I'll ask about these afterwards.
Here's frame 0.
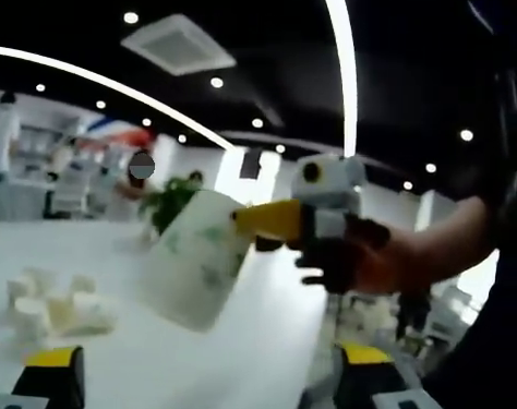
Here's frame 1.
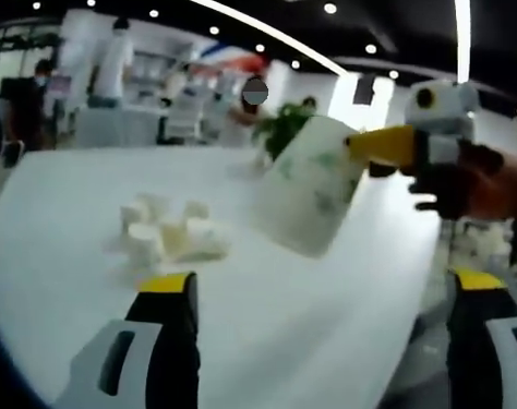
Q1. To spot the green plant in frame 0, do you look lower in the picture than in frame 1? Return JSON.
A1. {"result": "yes"}

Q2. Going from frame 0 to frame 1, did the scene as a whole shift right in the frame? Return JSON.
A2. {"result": "yes"}

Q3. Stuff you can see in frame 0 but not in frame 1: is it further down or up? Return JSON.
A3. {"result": "up"}

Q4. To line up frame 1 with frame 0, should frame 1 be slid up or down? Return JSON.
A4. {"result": "down"}

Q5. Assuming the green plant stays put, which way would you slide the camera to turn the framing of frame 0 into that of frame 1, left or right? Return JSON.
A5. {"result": "left"}

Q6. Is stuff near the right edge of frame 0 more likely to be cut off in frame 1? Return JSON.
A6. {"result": "yes"}

